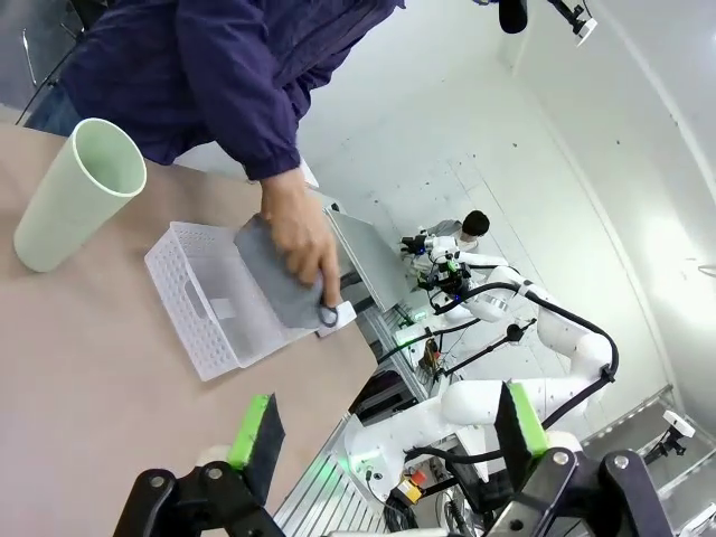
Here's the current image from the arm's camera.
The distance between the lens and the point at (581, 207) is 2.8 metres.
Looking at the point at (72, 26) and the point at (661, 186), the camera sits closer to the point at (72, 26).
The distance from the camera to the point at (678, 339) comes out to 2.3 metres.
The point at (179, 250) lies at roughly 0.5 metres from the camera.
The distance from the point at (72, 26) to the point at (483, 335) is 3.4 metres.
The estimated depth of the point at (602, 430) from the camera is 2.8 metres.
